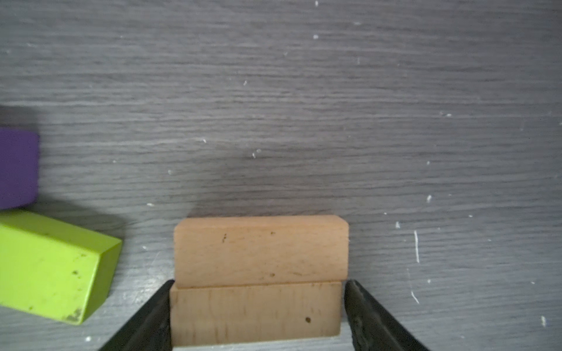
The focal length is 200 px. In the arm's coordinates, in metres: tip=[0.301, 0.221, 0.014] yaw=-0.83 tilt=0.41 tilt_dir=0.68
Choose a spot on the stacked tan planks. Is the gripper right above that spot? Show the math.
Stacked tan planks: pixel (261, 252)
Where the gripper would land: (267, 288)
Error right in the picture ≈ -0.003 m
Error up in the picture ≈ 0.020 m
Picture right, in the arm's axes = (cos(yaw), sin(yaw)) = (cos(-0.83), sin(-0.83)) = (0.675, -0.738)
Picture up, in the arm's axes = (-sin(yaw), cos(yaw)) = (0.738, 0.675)
Move = error right · picture right + error up · picture up = -0.003 · (0.675, -0.738) + 0.020 · (0.738, 0.675) = (0.013, 0.016) m
Target = tip + move = (0.301, 0.221) + (0.013, 0.016) = (0.314, 0.237) m
Distance to move = √(0.013² + 0.016²) = 0.021 m
Lined up (within 0.02 m)? 0.021 ≥ 0.02, so no
